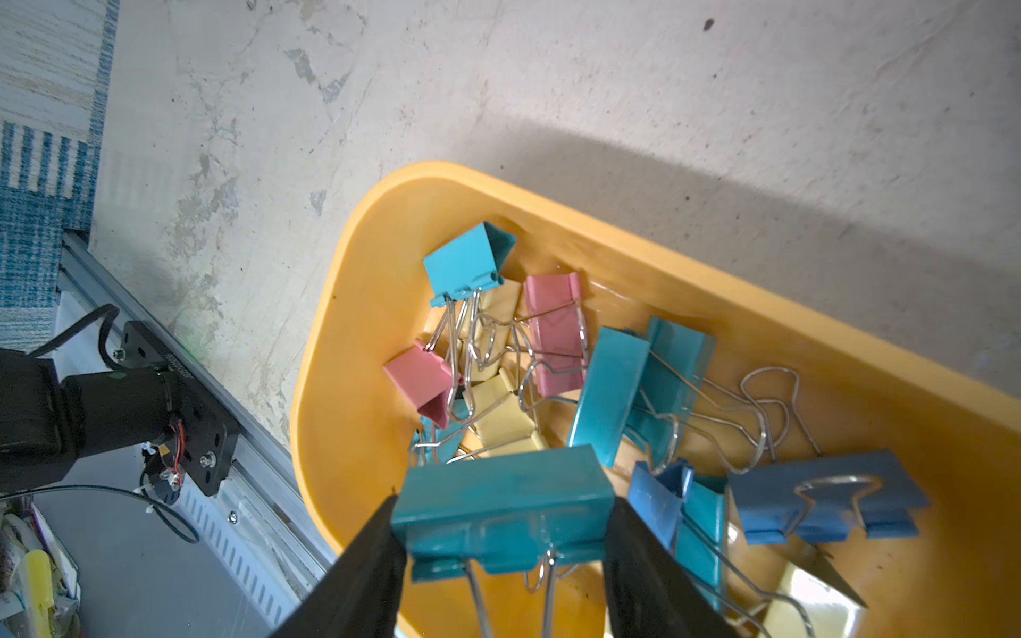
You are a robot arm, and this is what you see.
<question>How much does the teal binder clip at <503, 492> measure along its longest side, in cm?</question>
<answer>About 4.9 cm.</answer>
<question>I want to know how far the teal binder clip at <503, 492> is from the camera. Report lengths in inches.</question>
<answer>About 3.2 in.</answer>
